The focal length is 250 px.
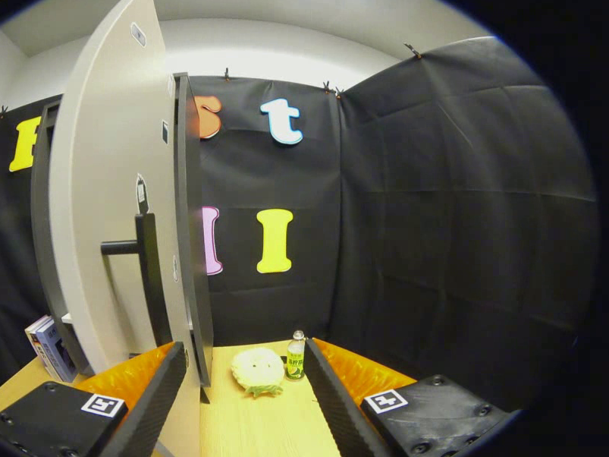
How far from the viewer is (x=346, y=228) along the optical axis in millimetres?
1188

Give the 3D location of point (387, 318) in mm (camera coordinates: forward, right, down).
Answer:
(1000, 388, 437)

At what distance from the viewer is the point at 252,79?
99.1 cm

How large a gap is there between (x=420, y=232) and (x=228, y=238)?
0.77 metres

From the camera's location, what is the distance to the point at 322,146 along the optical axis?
3.800 ft

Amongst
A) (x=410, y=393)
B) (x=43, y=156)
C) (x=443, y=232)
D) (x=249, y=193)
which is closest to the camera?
(x=410, y=393)

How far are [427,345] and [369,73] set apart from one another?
1685mm

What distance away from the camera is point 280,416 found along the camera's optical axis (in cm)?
47.2

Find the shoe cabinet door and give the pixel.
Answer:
[109, 211]

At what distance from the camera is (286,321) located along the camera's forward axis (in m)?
1.12

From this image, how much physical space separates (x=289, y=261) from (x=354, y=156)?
0.65 metres

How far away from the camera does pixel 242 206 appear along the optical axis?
100.0 cm

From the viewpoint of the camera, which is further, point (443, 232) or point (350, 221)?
point (350, 221)

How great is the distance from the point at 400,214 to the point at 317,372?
0.95 meters

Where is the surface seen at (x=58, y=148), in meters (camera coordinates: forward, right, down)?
(0.080, -0.131, -0.057)

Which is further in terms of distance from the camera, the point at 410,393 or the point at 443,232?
the point at 443,232

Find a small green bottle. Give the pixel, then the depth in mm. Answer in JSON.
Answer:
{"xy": [296, 357], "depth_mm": 643}

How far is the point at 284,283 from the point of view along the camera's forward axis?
110.1 centimetres

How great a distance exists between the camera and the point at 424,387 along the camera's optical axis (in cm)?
7.5
